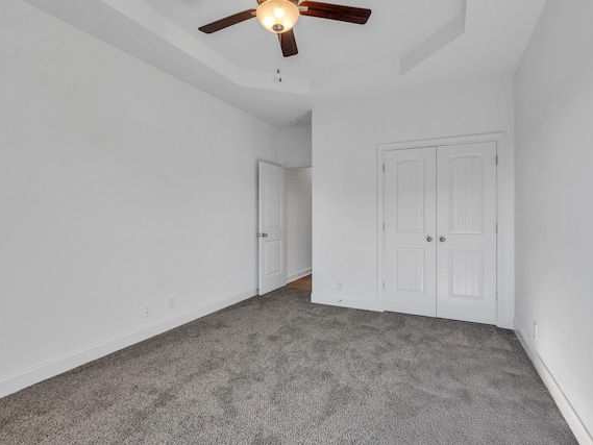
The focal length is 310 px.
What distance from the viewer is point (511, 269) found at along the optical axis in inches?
127

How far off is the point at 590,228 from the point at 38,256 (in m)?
3.33

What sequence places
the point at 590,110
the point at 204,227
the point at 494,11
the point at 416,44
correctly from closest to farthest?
the point at 590,110, the point at 494,11, the point at 416,44, the point at 204,227

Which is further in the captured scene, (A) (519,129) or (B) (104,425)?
(A) (519,129)

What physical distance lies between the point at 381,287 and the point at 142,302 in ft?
8.62

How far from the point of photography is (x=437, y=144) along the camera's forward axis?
350cm

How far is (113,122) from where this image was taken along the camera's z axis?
271 centimetres

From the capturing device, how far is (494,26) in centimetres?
239

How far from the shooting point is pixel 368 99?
150 inches

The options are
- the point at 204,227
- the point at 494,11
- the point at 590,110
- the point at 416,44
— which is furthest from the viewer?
the point at 204,227

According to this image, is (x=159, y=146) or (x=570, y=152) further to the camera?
(x=159, y=146)

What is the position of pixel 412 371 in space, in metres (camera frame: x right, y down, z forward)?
(0.86, 1.11, 2.34)

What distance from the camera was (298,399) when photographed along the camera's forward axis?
1.98m

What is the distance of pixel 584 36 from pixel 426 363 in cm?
228

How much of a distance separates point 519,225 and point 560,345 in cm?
139

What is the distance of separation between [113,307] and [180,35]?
2.42 meters

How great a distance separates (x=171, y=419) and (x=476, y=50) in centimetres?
358

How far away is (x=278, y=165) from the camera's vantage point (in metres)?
5.11

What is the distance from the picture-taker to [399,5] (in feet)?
7.87

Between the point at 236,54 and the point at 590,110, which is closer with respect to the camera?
the point at 590,110

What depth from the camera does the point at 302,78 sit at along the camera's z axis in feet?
12.0

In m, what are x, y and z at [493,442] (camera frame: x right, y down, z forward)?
(1.01, 1.12, 1.60)

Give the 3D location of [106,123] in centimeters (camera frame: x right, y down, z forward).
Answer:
(-160, -84, 266)
